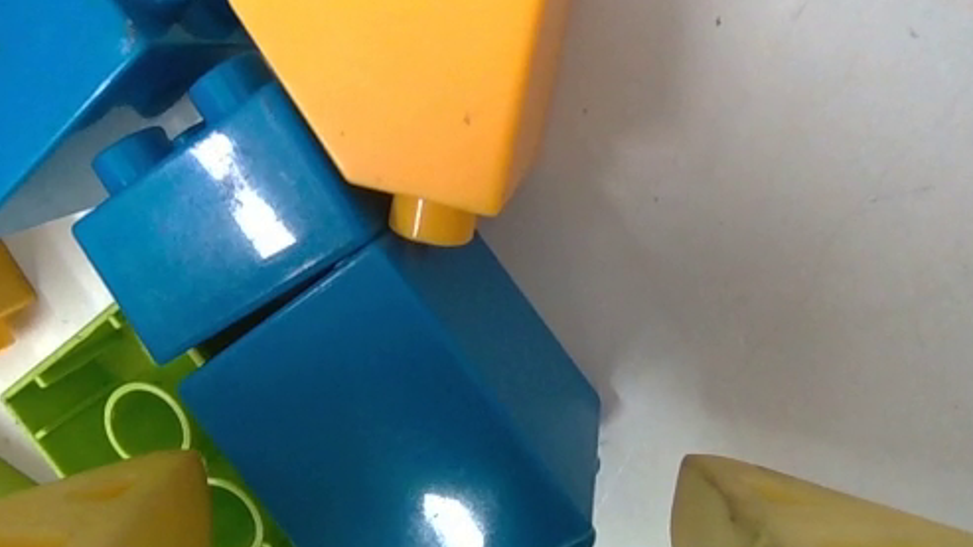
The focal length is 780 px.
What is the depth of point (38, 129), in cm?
8.5
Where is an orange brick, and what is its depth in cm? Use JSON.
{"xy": [395, 36], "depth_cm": 7.4}
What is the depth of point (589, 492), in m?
0.089
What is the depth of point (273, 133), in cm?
8.0
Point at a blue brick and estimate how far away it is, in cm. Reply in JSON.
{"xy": [395, 429], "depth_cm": 8.5}
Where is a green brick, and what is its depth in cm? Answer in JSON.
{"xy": [149, 421], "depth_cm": 10.7}
